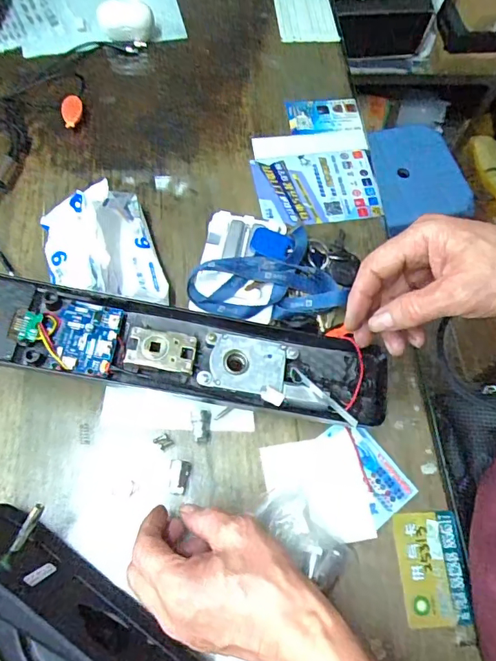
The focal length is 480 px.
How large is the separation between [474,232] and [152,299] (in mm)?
276

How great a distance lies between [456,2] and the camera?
3.339 feet

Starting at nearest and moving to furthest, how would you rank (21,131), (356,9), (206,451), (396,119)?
(206,451) < (21,131) < (356,9) < (396,119)

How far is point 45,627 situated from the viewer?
0.996 feet

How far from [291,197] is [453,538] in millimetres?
375

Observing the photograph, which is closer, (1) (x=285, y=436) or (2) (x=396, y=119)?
(1) (x=285, y=436)

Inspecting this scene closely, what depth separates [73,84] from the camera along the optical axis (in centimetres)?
59.4

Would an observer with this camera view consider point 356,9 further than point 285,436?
Yes

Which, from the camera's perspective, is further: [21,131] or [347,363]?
[21,131]

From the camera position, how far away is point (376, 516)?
16.03 inches

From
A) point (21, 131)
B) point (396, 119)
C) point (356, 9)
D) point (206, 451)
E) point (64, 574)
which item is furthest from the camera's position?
point (396, 119)

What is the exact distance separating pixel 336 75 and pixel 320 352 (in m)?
0.44

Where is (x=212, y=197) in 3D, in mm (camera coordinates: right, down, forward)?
(-41, -151, 543)

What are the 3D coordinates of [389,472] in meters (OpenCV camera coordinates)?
(0.124, 0.126, 0.423)

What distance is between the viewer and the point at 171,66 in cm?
63.6

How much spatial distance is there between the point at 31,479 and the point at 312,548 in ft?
0.80

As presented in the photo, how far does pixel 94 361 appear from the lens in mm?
386

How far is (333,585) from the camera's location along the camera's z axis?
382 mm

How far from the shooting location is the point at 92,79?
23.58 inches

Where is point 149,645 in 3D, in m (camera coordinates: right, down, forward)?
(-0.069, 0.220, 0.334)

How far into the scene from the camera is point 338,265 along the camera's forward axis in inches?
18.88

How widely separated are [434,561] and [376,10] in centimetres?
106.0

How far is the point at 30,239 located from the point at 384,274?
0.38m
